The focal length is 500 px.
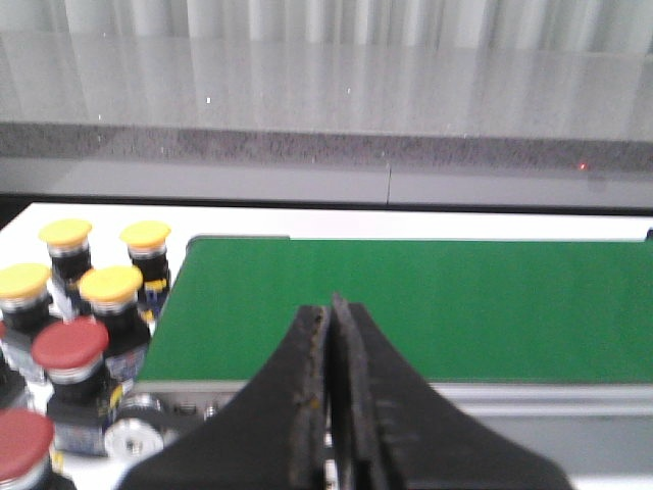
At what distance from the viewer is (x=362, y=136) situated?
55.0 centimetres

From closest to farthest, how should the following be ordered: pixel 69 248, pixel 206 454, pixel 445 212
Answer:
pixel 206 454 < pixel 69 248 < pixel 445 212

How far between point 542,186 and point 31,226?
57.2 centimetres

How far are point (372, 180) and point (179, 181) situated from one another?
224 millimetres

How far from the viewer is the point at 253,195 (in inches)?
23.30

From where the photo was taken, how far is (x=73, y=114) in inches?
22.24

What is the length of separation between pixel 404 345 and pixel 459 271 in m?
0.095

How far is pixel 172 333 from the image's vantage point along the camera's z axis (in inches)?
11.60

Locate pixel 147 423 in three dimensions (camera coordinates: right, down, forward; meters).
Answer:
(-0.086, 0.095, 0.240)

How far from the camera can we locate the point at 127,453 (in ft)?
0.798

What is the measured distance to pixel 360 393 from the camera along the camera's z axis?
83 mm

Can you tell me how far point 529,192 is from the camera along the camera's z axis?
0.599 m

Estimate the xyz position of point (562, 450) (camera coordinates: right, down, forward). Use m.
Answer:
(0.138, 0.134, 0.297)

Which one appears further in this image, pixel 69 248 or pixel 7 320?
pixel 69 248

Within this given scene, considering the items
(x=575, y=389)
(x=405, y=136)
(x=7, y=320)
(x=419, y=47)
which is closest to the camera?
(x=575, y=389)

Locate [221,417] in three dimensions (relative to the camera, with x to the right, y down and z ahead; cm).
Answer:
(-1.5, 2.7, 7.1)

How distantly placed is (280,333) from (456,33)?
0.988 metres

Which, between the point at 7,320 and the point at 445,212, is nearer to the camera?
the point at 7,320

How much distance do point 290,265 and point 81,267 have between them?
16.8 cm

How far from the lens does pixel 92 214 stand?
0.562 meters

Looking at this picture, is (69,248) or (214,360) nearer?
(214,360)

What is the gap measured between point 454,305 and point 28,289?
0.274 m

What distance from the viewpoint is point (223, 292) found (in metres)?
0.331
